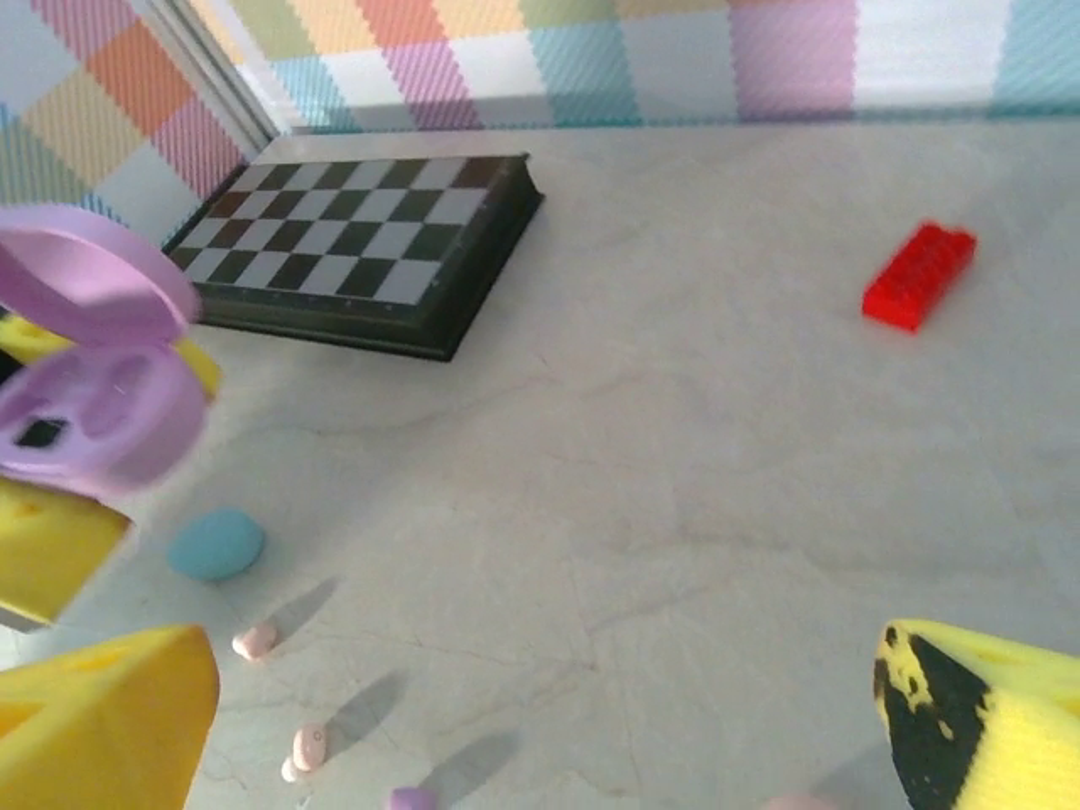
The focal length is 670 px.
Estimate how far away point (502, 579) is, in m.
0.362
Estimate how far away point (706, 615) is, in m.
0.316
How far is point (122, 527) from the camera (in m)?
0.163
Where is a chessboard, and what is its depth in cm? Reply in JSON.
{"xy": [365, 253], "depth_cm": 51.6}
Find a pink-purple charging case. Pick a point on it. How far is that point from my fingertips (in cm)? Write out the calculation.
Where the fingertips would meet: pixel (542, 657), depth ≈ 9.3 cm
Pink-purple charging case: pixel (98, 417), depth ≈ 15.0 cm
Forward = object depth − fingertip depth = 15.0 − 9.3 = 5.7 cm
Right of the fingertips ≈ -10.1 cm
Down from the fingertips ≈ -3.3 cm
Total distance = √(forward² + right² + down²) = √(5.7² + (-10.1)² + (-3.3)²) = 12.1 cm
